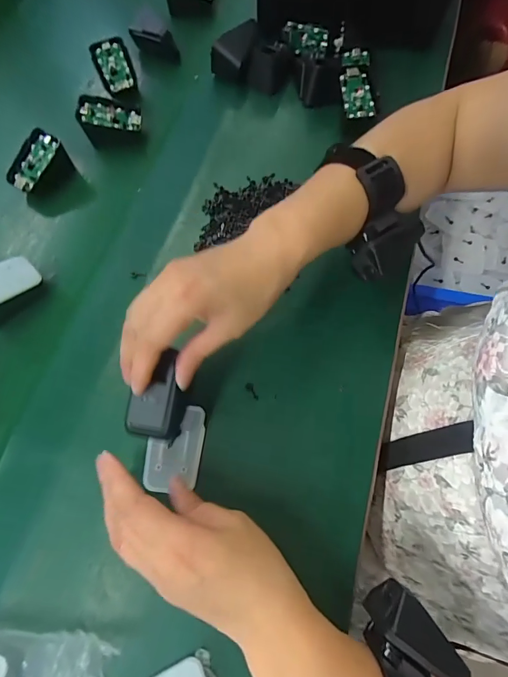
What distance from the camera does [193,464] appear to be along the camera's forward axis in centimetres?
30.5

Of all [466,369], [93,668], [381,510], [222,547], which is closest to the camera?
[222,547]

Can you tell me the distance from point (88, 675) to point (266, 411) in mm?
217

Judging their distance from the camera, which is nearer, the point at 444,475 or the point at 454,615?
the point at 444,475

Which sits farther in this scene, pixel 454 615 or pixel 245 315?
pixel 454 615

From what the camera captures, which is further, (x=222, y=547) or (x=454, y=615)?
(x=454, y=615)

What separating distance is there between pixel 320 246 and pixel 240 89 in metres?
0.310

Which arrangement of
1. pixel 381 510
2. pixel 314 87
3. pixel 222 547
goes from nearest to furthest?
1. pixel 222 547
2. pixel 381 510
3. pixel 314 87

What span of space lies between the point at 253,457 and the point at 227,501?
0.131ft

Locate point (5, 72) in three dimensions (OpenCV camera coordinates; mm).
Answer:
(-483, -516, 728)

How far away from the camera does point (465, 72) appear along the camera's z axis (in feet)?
3.584

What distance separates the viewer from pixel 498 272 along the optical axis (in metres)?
0.646

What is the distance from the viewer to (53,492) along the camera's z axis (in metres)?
0.302

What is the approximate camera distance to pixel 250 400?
1.075 ft

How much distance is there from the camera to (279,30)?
0.459 meters

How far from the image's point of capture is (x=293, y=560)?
0.280 m

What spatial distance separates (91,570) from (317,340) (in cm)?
25.5

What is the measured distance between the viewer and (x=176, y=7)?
0.514m

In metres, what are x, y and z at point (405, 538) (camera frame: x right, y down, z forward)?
(0.136, 0.179, 0.335)

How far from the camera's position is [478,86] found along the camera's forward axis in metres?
0.277

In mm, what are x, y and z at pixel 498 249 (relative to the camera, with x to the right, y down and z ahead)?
(432, -157, 662)

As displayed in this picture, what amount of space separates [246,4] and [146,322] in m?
0.558

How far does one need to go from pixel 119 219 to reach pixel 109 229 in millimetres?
17
